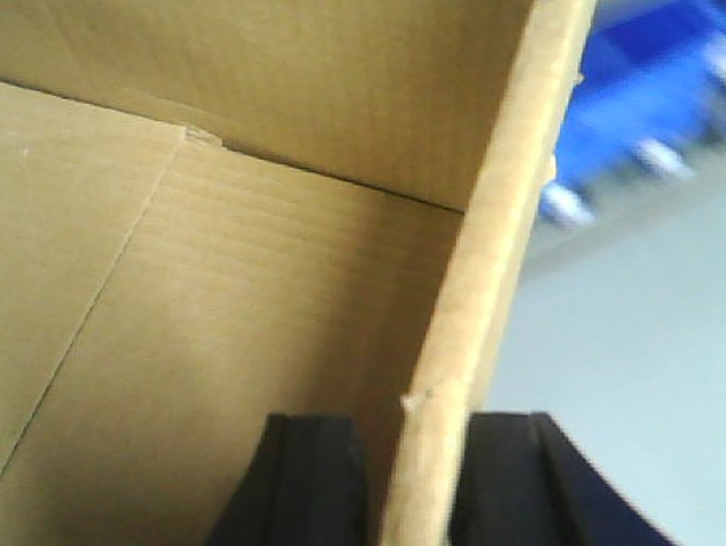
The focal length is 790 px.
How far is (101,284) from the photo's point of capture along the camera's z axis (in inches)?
12.82

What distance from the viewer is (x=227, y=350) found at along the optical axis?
0.308 m

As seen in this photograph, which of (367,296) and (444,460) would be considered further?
(367,296)

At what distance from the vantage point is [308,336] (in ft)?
1.010

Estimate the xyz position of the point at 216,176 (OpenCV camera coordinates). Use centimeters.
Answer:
(-6.3, -4.2, 34.1)

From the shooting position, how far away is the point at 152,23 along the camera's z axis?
28.7 cm

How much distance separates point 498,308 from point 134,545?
0.214 m

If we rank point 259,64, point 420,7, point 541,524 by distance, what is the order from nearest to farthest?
1. point 541,524
2. point 420,7
3. point 259,64

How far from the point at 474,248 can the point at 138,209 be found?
0.253m

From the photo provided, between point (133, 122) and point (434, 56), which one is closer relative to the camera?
point (434, 56)

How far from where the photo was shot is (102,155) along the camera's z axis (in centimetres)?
34.9

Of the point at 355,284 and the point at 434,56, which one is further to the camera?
the point at 355,284

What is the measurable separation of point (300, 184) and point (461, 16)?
0.438 ft

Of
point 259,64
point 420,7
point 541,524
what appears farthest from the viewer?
point 259,64

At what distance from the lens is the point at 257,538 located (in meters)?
0.087

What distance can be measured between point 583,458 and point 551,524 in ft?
0.036

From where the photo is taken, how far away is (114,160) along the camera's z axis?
1.141 feet

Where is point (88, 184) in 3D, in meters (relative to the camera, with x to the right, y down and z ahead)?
(-0.117, -0.038, 0.344)

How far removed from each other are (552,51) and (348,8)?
0.133 m

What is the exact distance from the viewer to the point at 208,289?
12.62 inches

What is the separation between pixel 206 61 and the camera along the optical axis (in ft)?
0.978

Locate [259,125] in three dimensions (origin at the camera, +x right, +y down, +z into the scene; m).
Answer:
(-0.042, -0.060, 0.322)

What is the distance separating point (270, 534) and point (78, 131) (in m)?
0.305
